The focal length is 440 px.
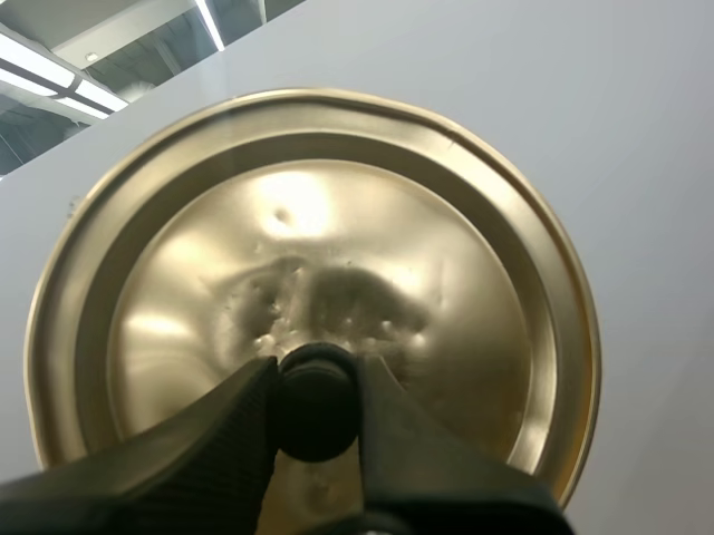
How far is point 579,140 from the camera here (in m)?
0.397

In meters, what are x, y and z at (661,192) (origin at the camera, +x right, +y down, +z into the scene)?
(0.280, -0.070, 0.407)

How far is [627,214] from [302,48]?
338 mm

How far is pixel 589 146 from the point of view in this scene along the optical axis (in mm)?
395

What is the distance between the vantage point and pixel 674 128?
0.400 m

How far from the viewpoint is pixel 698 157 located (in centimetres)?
40.5

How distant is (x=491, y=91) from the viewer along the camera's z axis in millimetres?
393

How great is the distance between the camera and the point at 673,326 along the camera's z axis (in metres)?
0.429

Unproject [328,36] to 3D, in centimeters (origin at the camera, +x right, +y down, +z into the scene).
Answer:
(-3.3, -20.7, 38.8)

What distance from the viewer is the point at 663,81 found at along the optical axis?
1.299 feet

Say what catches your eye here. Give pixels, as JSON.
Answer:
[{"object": "gold lid", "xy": [336, 246]}]

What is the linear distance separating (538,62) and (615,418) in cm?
35.9

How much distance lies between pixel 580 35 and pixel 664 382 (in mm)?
353

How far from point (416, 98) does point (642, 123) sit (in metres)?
0.210

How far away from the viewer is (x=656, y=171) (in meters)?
0.403
